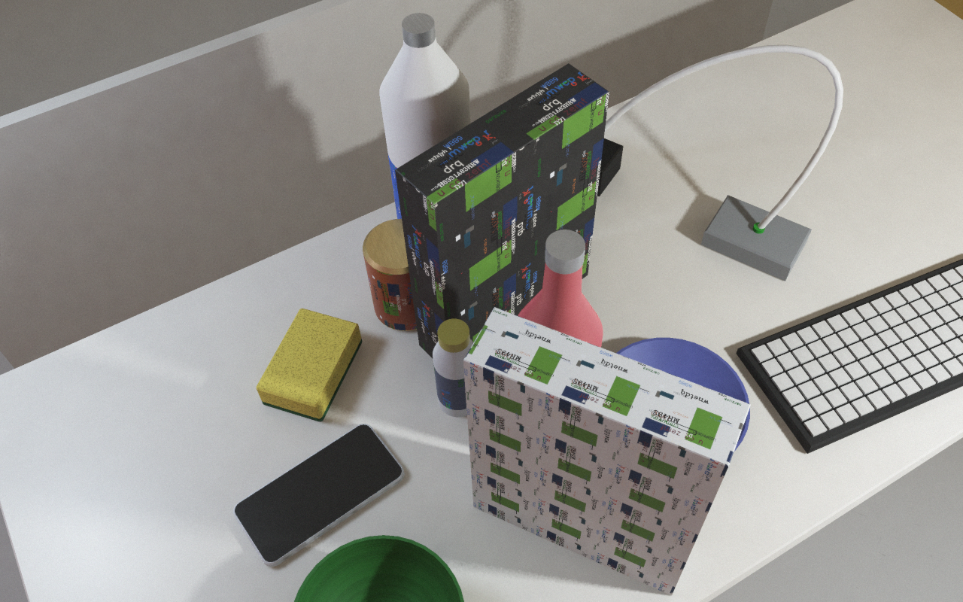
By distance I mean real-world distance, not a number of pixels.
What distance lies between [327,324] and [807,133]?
0.662 m

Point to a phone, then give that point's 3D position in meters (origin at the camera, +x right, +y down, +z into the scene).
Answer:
(317, 494), at (-0.159, 0.188, 0.897)

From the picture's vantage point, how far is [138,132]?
116.1cm

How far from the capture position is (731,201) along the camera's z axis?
108.3cm

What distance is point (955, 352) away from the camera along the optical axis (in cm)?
96.6

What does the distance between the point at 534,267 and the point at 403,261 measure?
0.444 ft

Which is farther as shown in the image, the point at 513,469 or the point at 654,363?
the point at 654,363

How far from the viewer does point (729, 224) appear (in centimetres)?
106.2

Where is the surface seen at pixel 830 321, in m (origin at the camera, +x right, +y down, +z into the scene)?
(0.375, 0.022, 0.992)

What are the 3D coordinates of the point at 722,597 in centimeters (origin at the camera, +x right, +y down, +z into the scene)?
(38.0, 46.8, 145.5)

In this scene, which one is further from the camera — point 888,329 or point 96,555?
point 888,329

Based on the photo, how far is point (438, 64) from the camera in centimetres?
86.2

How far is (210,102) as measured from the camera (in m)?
1.186

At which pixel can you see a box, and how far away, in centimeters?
(594,447), 68.9 centimeters

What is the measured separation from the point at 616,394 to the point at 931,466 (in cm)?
116.1

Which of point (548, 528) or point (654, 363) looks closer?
point (548, 528)

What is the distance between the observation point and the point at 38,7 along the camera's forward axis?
7.836ft

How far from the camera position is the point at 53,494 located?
911 millimetres

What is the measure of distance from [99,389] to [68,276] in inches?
13.87
